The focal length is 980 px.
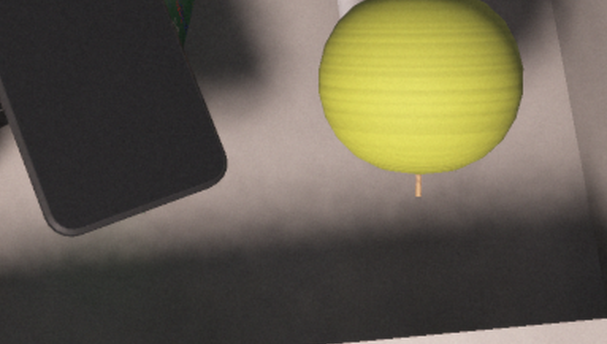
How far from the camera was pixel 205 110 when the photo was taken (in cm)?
39.4

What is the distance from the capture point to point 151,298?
0.466m

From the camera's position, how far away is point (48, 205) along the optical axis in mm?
362

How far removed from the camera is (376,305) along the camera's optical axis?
0.468 meters

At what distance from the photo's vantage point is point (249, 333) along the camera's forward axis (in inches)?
18.25

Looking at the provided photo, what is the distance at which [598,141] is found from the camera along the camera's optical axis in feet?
1.502

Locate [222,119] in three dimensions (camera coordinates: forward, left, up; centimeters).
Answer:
(48.7, 4.0, 2.6)

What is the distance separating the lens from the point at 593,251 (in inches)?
18.73

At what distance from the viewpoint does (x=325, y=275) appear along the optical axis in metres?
0.470
